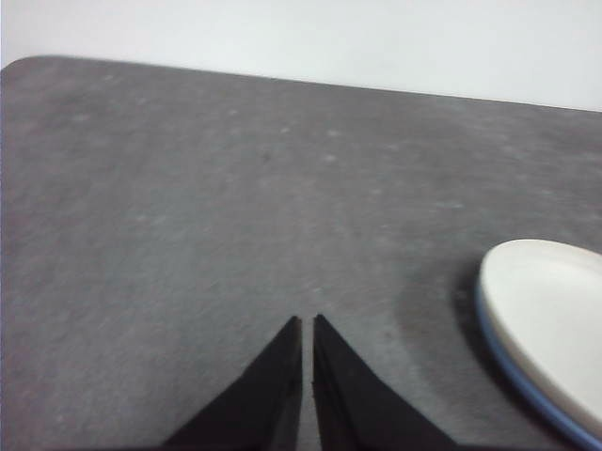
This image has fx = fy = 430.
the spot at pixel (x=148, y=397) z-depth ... 23.7 cm
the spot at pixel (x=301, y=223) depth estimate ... 39.1 cm
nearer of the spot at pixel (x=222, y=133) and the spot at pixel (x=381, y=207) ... the spot at pixel (x=381, y=207)
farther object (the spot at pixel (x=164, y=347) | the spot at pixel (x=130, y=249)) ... the spot at pixel (x=130, y=249)
